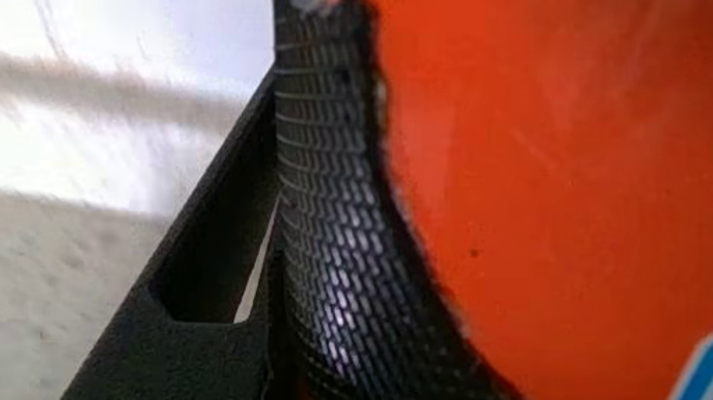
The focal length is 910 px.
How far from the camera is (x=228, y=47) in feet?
0.797

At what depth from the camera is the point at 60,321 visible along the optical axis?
26.7 centimetres

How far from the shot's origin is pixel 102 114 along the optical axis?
0.883 feet

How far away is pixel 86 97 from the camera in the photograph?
0.266 meters

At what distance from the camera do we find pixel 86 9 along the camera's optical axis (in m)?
0.242

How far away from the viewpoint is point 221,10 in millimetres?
233

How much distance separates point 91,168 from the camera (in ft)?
0.934

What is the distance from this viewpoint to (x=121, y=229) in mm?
287

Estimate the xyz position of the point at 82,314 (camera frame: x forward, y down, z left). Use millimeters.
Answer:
(268, 31, 76)

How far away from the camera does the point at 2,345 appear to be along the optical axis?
261mm
